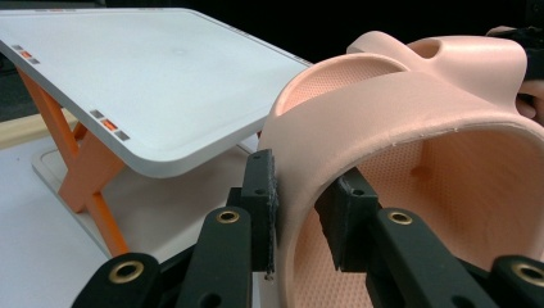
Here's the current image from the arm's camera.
1. quick q: the surface at <104, 126> farther from cam than the surface at <270, 231>? Answer yes or no.
Yes
2. Are the camera and the surface at <268, 71> less than 400 mm apart? Answer yes or no.
Yes
3. What's the depth of the surface at <338, 121> in this frame, in millimetres?
The scene depth at the surface at <338, 121> is 92 mm.
4. Are the camera and the surface at <286, 121> separated by more than 70 mm? Answer yes or no.
Yes
5. Looking at this photo, what's the depth of the surface at <429, 171>, in millimetres?
From where the picture was taken, the surface at <429, 171> is about 172 mm away.
6. How far does the camera sit from the surface at <68, 200>, in millimetres?
The z-distance from the camera to the surface at <68, 200> is 282 mm.
